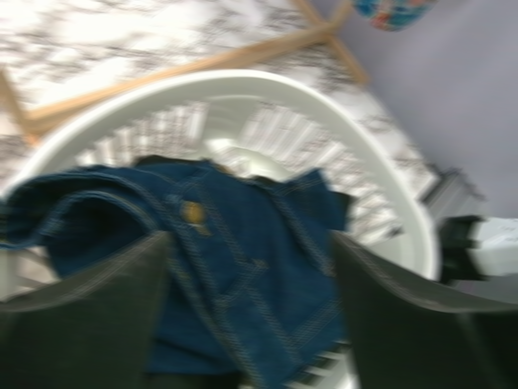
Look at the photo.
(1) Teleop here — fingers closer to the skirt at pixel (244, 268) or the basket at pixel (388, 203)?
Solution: The skirt
